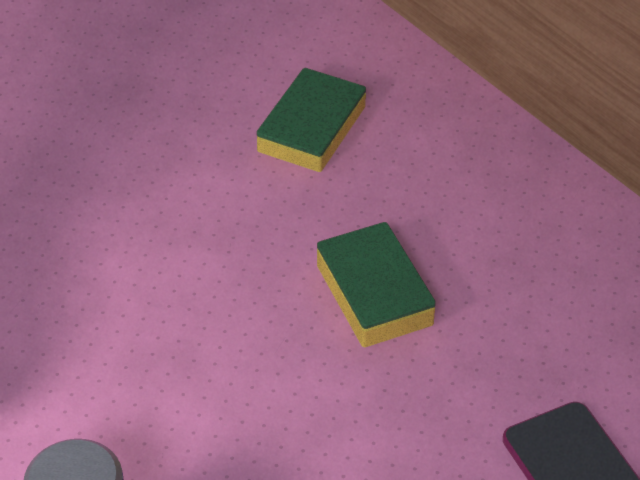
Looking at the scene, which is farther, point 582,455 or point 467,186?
point 467,186

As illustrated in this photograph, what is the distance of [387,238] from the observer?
50.81 inches

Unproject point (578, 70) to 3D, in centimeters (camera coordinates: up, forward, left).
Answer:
(15.0, 135.5, -22.9)

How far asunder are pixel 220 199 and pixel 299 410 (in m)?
0.244

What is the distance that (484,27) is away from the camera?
143.8cm

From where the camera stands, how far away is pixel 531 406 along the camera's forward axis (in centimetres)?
120.8

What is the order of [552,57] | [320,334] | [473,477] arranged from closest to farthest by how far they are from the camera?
[473,477], [320,334], [552,57]

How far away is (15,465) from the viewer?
3.833ft

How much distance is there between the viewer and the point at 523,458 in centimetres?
116.5

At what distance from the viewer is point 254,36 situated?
152.0 cm

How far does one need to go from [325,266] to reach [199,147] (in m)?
0.204

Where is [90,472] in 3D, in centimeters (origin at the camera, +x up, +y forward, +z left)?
(-15.5, 101.8, 15.3)

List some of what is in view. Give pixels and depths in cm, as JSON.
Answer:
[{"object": "sponge", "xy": [375, 284], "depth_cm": 125.5}]

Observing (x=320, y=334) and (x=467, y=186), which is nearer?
(x=320, y=334)

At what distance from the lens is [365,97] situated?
4.712 ft

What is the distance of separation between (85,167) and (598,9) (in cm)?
47.8

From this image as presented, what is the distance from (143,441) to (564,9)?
521 mm

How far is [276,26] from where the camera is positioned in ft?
5.021
